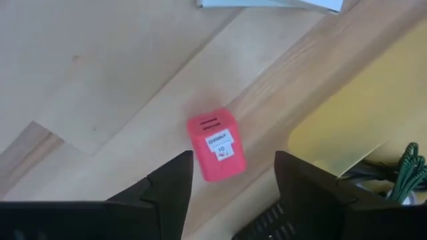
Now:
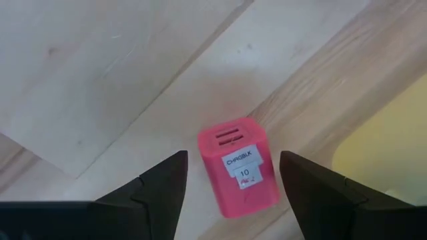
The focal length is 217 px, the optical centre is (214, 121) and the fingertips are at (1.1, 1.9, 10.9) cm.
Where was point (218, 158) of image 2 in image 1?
[202, 139]
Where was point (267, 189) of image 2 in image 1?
[237, 160]
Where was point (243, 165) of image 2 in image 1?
[220, 143]
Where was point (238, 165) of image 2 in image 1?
[217, 144]
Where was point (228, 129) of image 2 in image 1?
[209, 118]
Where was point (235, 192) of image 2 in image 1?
[214, 163]
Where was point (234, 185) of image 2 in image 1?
[214, 158]
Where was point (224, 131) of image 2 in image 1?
[206, 120]
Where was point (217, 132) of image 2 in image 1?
[201, 120]
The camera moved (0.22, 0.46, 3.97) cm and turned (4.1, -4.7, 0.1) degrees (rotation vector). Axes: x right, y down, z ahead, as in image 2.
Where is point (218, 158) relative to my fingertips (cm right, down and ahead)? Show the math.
In image 1: (202, 139)
Lens distortion: small
Without the rotation = (202, 139) rotated by (-4.1, 4.7, -0.1) degrees = (220, 155)
Parallax in y = 155 - 158 = -3 px, too small to triangulate
Estimated depth ≈ 9.7 cm
Right of the camera = (x - centre x) · depth / focal length = (218 - 214) · 9.7 / 217 = 0.2 cm
Down from the camera = (y - centre y) · depth / focal length = (158 - 121) · 9.7 / 217 = 1.7 cm
From the fingertips = (right, down, depth) - fingertips = (0.2, 1.7, 9.7) - (1.1, 1.9, 10.9) = (-0.9, -0.2, -1.2) cm
Between the fingers? yes
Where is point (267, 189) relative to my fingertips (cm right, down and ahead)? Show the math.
In image 1: (237, 160)
Lens distortion: small
Without the rotation = (237, 160) rotated by (-4.1, 4.7, -0.1) degrees = (256, 177)
Parallax in y = 177 - 189 = -12 px
Pixels from centre = 177 - 121 = 56 px
Depth = (focal length · move down - pixels from centre · move ahead) / parallax = (217 · 0.46 - 56 · 3.97) / (-12) = (99.82 - 222.32) / (-12) = -122.5 / (-12) = 10.2 cm
Right of the camera = (x - centre x) · depth / focal length = (267 - 214) · 10.2 / 217 = 2.5 cm
Down from the camera = (y - centre y) · depth / focal length = (189 - 121) · 10.2 / 217 = 3.2 cm
From the fingertips = (right, down, depth) - fingertips = (2.5, 3.2, 10.2) - (1.1, 1.9, 10.9) = (1.4, 1.3, -0.7) cm
Between the fingers? maybe
